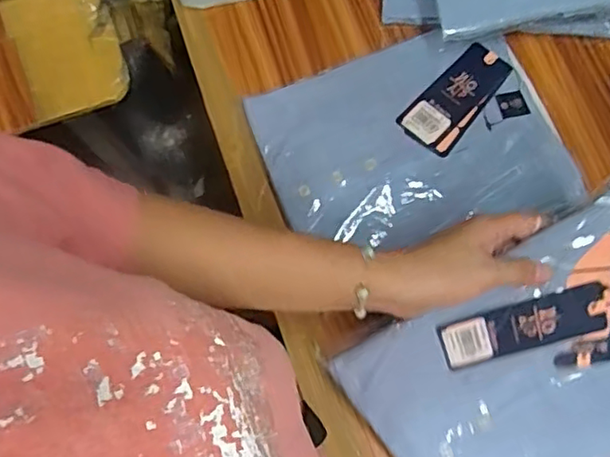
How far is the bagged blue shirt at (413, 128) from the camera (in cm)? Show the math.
Endpoints: (274, 197), (541, 101)
True size ≈ 25.7 cm
Size in pixels = √((541 − 274)² + (197 − 101)²) = 284 px
Focal length ≈ 610 px
Depth = focal length × true size / size in pixels = 610 × 25.7 / 284 = 55.2 cm
